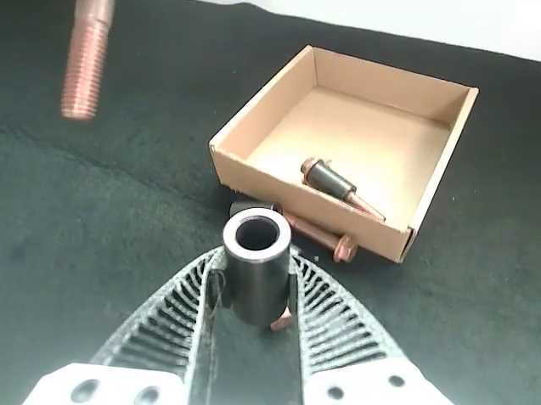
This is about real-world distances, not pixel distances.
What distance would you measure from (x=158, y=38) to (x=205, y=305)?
464mm

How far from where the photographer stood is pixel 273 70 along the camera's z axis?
0.421 meters

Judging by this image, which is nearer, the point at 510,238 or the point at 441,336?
the point at 441,336

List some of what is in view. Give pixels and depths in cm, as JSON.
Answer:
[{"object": "dark sleeve", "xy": [256, 254], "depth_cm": 10.7}]

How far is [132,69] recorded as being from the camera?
0.443 m

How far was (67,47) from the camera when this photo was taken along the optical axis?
0.487m

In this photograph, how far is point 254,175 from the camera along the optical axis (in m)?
0.280

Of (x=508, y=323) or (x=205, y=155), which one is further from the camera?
(x=205, y=155)

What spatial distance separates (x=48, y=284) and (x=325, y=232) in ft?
0.636

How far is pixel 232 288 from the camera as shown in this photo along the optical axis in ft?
0.395

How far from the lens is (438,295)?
0.240m

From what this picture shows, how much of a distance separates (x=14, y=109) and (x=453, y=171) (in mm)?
434

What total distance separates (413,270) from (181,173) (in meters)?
0.199

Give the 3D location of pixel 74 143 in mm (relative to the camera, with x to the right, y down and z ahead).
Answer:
(-183, -56, 364)

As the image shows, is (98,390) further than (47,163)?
No

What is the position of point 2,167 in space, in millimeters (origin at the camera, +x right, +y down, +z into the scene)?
(-241, -31, 350)

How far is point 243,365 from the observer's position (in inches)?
8.75

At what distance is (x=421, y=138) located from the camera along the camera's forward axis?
1.082 ft
